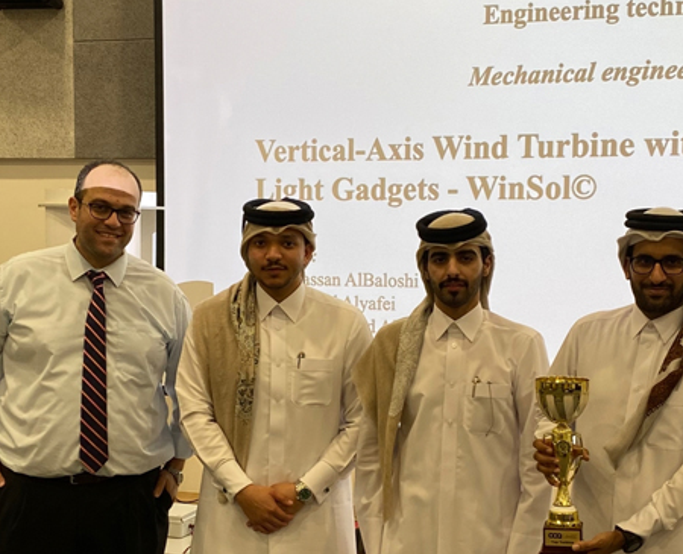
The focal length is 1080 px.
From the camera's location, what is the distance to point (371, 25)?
516 centimetres

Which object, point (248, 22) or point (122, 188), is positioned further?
point (248, 22)

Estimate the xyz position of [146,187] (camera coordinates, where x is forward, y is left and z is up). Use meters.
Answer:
(6.50, 1.13, 0.51)

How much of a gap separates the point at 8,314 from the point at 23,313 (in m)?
0.05

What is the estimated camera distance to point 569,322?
4.77 m

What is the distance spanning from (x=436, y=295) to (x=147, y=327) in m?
0.87

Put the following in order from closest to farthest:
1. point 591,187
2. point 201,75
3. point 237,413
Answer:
point 237,413 < point 591,187 < point 201,75

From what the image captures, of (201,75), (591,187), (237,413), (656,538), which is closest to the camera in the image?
(656,538)

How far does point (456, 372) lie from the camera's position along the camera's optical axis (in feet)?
8.56

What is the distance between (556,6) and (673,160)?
2.80 ft

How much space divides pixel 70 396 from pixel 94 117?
12.4ft

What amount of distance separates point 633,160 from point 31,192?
146 inches

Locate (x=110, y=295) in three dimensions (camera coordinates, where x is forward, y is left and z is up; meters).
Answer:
(3.03, 0.63, -0.05)

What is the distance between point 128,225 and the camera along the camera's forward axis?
303cm

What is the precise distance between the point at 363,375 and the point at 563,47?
2.56m

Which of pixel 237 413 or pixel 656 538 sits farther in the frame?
pixel 237 413

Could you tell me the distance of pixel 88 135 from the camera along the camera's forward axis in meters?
6.45

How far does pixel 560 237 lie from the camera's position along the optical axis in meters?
4.77

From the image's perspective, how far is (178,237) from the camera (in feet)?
18.7

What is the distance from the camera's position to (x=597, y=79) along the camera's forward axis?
4.71 meters

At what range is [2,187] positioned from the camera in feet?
22.1

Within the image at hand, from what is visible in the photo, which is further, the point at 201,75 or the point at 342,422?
the point at 201,75

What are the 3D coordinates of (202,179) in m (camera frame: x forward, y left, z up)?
(5.64, 0.70, 0.48)
